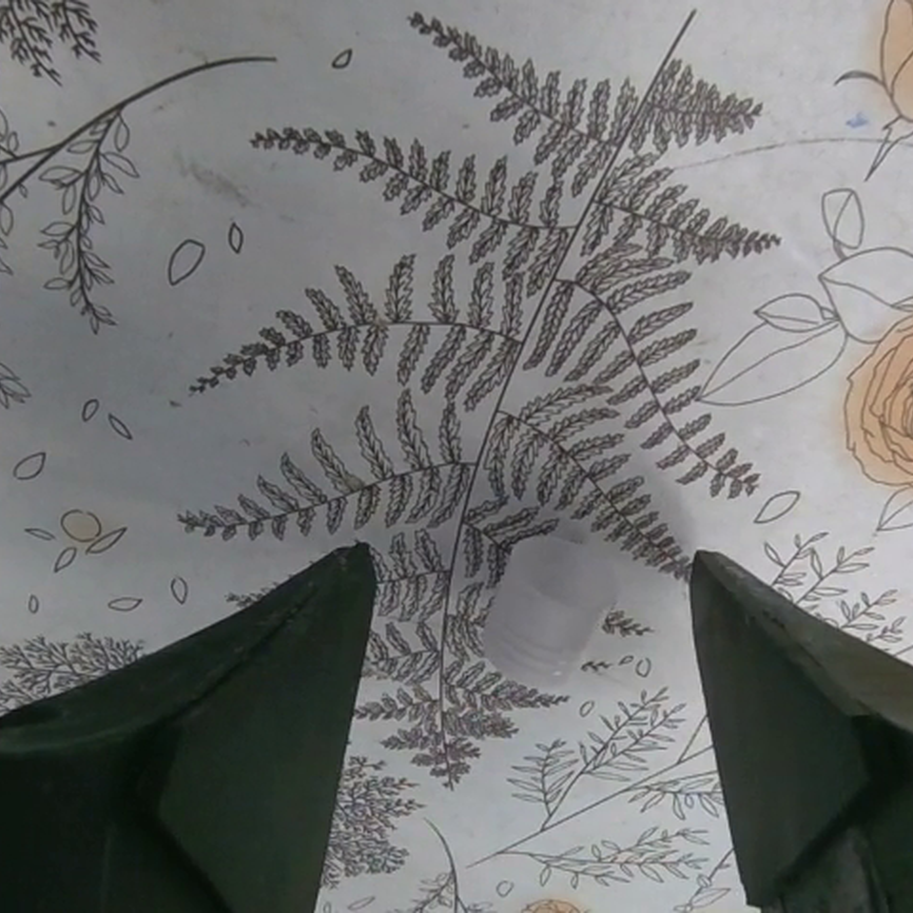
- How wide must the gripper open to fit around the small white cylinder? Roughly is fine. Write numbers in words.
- Two centimetres
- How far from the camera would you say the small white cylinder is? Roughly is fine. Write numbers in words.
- Sixteen centimetres
